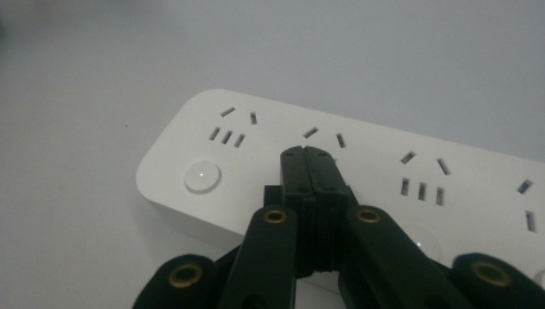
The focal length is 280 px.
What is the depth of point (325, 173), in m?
0.087
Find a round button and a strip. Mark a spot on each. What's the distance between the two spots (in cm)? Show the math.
Round button: at (202, 175), depth ~ 11.8 cm
Strip: at (412, 160), depth ~ 11.9 cm
Difference across the image ~ 9.0 cm
Depth difference = 11.9 - 11.8 = 0.1 cm
Distance = sqrt(difference across the image**2 + depth difference**2) = sqrt(9.0**2 + 0.1**2) = 9.0 cm
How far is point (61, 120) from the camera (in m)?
0.186
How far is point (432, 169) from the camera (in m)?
0.116
